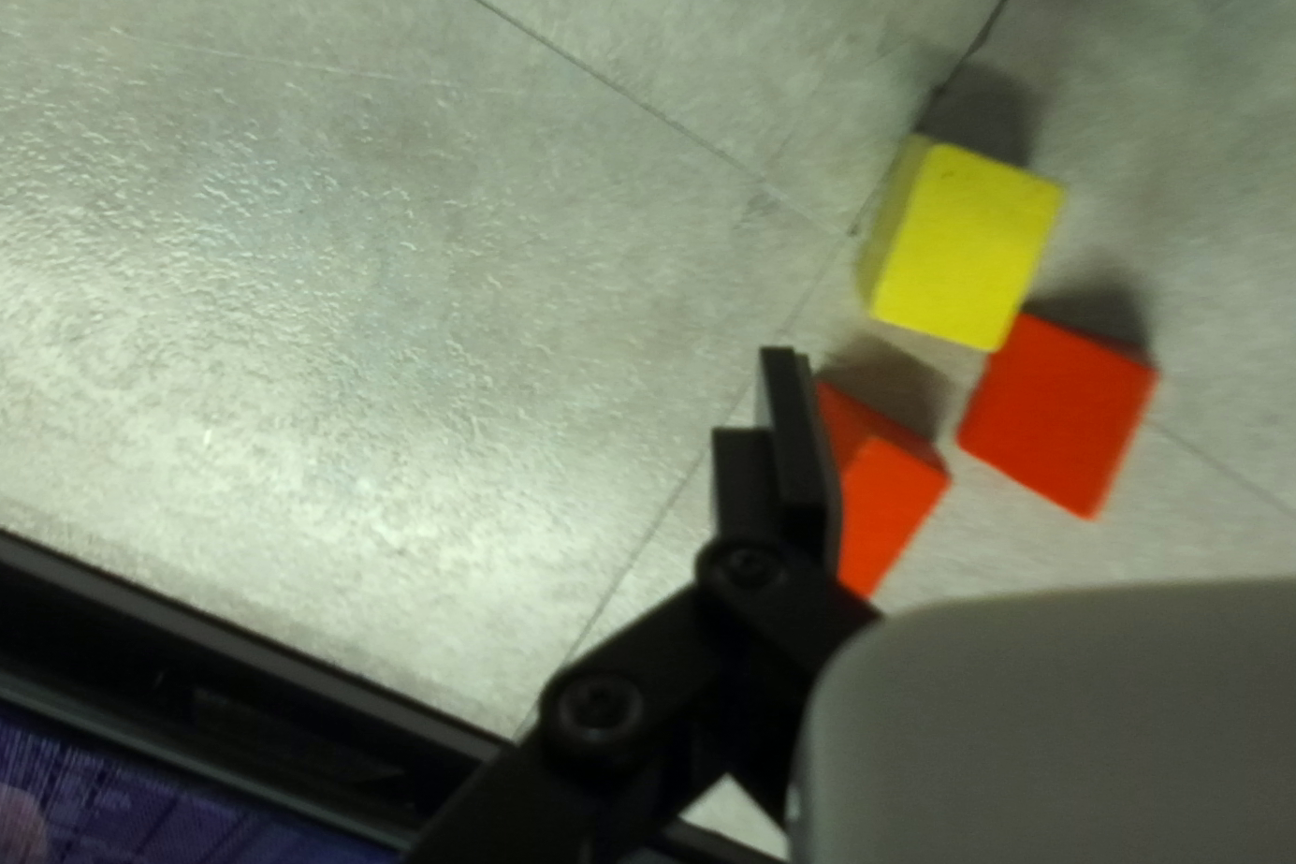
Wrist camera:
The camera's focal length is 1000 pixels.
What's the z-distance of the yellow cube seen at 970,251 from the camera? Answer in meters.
Around 0.215 m
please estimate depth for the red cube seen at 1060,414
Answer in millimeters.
Around 242 mm
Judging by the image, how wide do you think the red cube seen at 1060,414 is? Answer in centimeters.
Around 4.0 cm
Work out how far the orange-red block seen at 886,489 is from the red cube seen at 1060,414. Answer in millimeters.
Around 48 mm
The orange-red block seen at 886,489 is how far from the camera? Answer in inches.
Around 9.2 in
